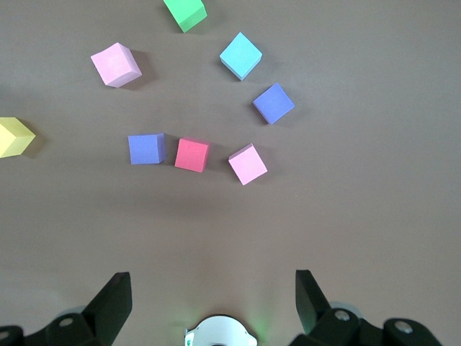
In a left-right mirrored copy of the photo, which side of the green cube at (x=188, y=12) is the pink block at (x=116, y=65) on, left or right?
Right
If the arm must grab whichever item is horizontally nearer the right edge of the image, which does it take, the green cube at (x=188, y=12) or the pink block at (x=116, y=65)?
The green cube
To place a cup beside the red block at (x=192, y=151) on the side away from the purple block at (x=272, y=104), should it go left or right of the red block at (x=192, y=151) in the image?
Left
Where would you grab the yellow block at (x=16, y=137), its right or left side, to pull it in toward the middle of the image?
Right
